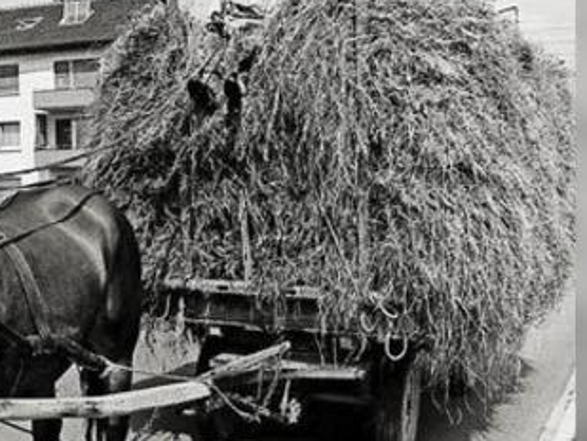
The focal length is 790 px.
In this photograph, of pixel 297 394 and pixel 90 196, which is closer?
pixel 90 196

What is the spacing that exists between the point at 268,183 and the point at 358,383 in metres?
1.23

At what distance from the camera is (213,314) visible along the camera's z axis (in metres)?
4.12

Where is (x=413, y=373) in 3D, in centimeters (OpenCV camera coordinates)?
(64, 83, 439)

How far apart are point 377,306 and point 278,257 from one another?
21.6 inches

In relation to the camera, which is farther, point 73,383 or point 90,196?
point 73,383

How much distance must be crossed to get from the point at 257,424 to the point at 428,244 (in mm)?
1941

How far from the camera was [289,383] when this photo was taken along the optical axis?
411 centimetres

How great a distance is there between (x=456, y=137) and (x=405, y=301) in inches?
30.5

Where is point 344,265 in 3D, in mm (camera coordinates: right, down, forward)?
(236, 211, 3786)

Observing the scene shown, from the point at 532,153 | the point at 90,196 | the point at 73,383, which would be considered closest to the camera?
the point at 90,196

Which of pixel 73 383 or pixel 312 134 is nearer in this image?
pixel 312 134

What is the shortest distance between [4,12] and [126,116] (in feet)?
4.09

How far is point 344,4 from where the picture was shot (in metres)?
3.83

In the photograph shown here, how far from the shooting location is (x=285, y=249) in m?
3.96

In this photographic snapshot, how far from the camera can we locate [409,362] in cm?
426

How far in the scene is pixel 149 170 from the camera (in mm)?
4292

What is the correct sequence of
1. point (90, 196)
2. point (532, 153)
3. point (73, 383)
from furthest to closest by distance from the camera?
point (73, 383) > point (532, 153) > point (90, 196)

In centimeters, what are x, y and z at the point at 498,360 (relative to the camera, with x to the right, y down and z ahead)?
(107, 74, 435)

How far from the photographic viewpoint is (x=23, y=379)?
2.74 meters

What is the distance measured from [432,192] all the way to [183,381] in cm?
142

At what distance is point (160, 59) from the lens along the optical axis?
14.3 ft

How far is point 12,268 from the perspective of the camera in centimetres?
274
